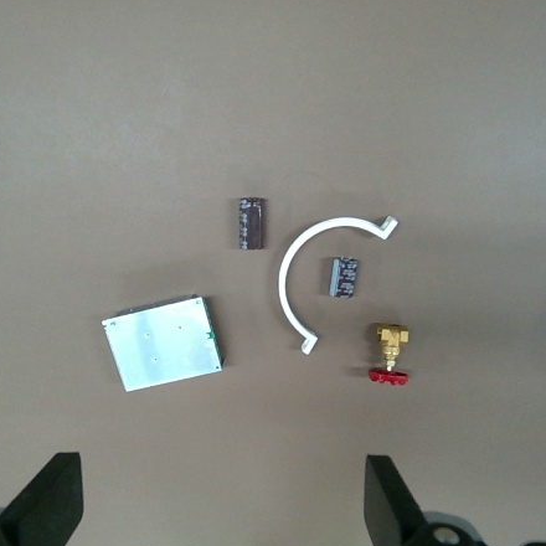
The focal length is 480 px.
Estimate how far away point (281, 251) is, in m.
0.610
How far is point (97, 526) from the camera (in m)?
0.712
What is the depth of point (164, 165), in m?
0.589
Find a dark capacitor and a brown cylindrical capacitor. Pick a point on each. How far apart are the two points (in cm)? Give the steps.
Dark capacitor: pixel (345, 276), depth ≈ 59.0 cm
Brown cylindrical capacitor: pixel (252, 223), depth ≈ 57.9 cm
Gap in the image plane ≈ 13.0 cm
Depth gap = 59.0 − 57.9 = 1.1 cm
Total distance = √(gap in the image plane² + depth gap²) = √(13.0² + 1.1²) = 13.0 cm
